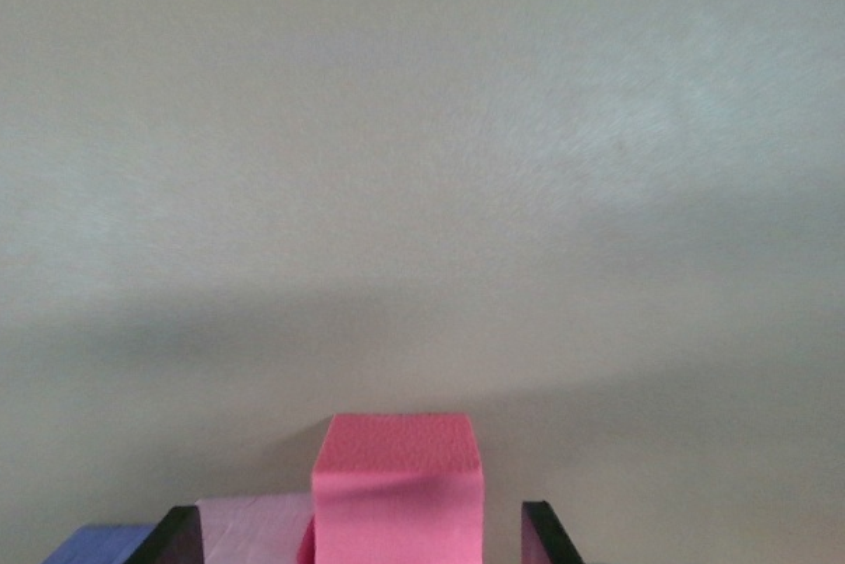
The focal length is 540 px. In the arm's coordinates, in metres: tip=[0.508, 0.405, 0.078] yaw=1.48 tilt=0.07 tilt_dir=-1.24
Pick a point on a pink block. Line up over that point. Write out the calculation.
Pink block: pixel (398, 479)
Where the gripper would land: (370, 484)
Offset right in the image ~ 0.010 m
Offset up in the image ~ 0.002 m
Image right, in the arm's axes = (cos(yaw), sin(yaw)) = (cos(1.48), sin(1.48)) = (0.091, 0.996)
Image up, in the arm's axes = (-sin(yaw), cos(yaw)) = (-0.996, 0.091)
Move = offset right * image right + offset up * image up = 0.010 * (0.091, 0.996) + 0.002 * (-0.996, 0.091) = (-0.001, 0.010) m
New position = tip + move = (0.508, 0.405) + (-0.001, 0.010) = (0.507, 0.415) m
Length of the move = sqrt((-0.001)**2 + 0.010**2) = 0.010 m
Lined up to begin with (within 0.02 m)? 0.010 < 0.02, so yes
